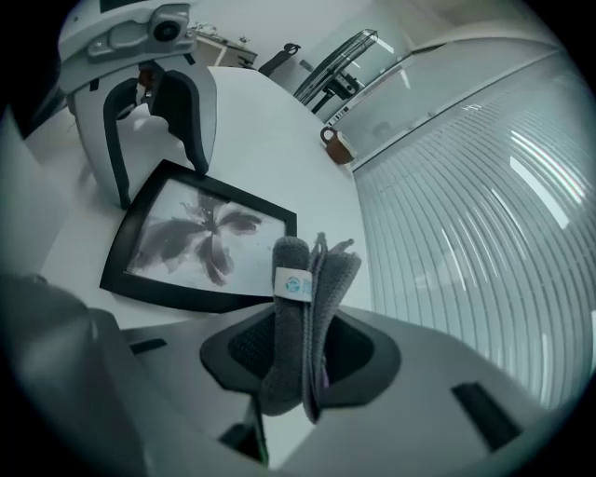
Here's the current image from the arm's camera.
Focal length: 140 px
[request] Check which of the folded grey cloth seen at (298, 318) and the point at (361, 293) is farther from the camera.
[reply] My answer is the point at (361, 293).
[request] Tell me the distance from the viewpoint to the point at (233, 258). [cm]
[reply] Roughly 10.9 centimeters.
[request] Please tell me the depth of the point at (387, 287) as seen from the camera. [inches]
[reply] Around 10.3 inches.
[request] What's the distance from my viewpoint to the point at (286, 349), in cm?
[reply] About 7.4 centimeters.
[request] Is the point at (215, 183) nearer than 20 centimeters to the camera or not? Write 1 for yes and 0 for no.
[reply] 1
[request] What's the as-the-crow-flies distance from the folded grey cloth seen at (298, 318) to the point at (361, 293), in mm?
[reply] The distance is about 211 millimeters.
